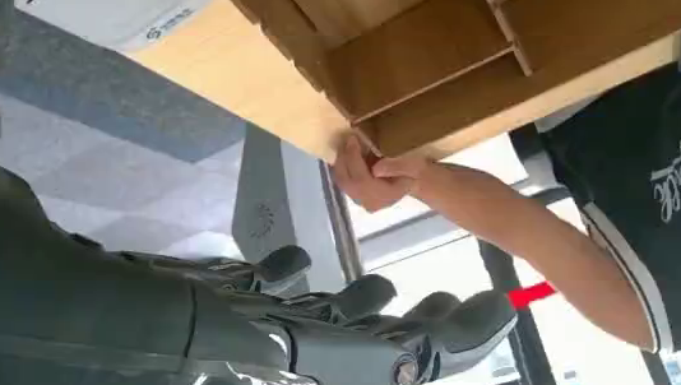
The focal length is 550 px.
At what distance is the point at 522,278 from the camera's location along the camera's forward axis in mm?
3566

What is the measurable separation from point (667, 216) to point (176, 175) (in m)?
1.944

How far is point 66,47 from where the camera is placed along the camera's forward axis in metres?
1.497

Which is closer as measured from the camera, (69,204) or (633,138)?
(633,138)

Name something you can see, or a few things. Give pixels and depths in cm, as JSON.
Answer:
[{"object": "wooden tabletop", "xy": [253, 82], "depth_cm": 46.5}]

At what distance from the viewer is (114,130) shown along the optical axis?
1.927m

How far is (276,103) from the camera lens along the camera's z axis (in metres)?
0.508

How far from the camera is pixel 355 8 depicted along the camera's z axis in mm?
306

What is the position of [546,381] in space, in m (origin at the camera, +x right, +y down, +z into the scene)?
(1.214, 1.112, 3.233)

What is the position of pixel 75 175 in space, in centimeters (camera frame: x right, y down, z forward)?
(-101.4, -7.0, 217.4)

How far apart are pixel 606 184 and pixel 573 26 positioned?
0.674 metres

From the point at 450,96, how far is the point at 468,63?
0.033 m

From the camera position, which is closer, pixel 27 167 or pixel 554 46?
pixel 554 46

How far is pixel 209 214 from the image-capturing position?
9.443ft

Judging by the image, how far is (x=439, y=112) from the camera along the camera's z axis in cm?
31.0

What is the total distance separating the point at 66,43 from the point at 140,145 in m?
0.618

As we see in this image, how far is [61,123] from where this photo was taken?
71.89 inches

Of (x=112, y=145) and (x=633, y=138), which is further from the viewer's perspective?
(x=112, y=145)
